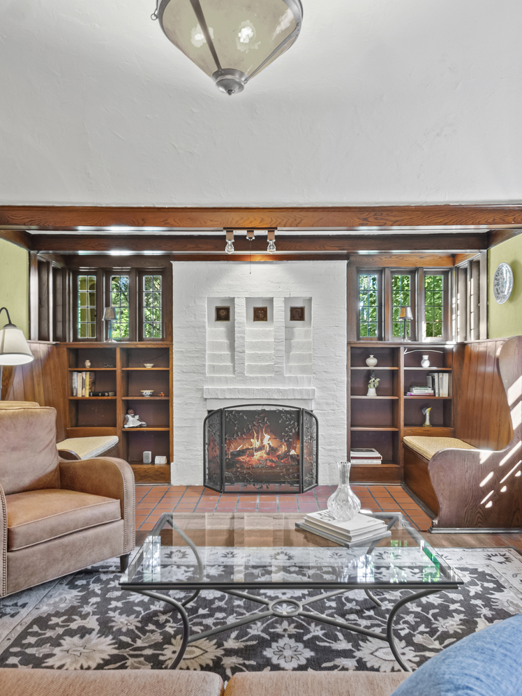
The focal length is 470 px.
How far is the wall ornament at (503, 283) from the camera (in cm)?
376.0
